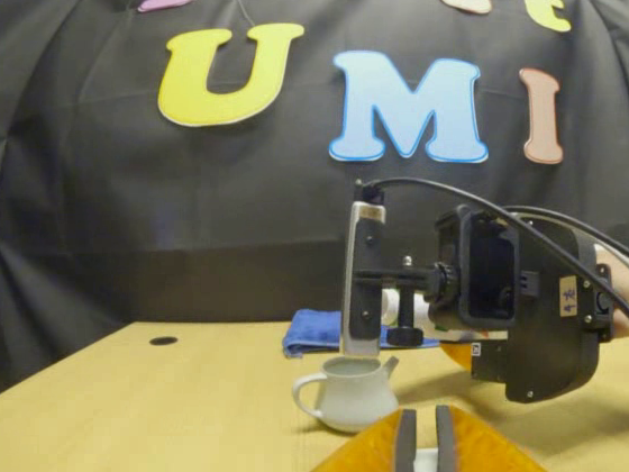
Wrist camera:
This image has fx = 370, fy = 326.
depth of pixel [203, 450]:
29.1 centimeters
depth of pixel [175, 126]:
79.4 centimeters
depth of the wooden table at [147, 438]:
30.4 centimeters
depth of the white teapot at [349, 390]:
30.6 centimeters
